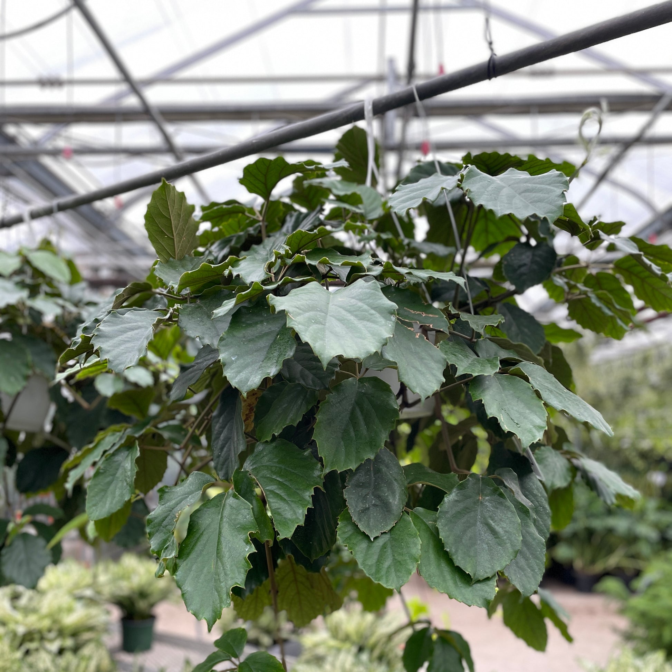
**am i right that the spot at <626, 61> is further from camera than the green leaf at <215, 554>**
yes

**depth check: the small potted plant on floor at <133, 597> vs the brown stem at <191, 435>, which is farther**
Of the small potted plant on floor at <133, 597> and the brown stem at <191, 435>, the more remote from the camera is the small potted plant on floor.

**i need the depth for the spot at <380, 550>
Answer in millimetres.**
The distance between the lens and the spot at <380, 550> is 918 mm.

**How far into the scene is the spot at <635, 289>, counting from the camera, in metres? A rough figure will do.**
In camera coordinates, the spot at <635, 289> has a depth of 1.18 m.

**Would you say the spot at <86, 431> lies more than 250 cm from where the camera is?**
no

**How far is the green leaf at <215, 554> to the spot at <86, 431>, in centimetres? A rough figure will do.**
The green leaf at <215, 554> and the spot at <86, 431> sit about 73 cm from each other.

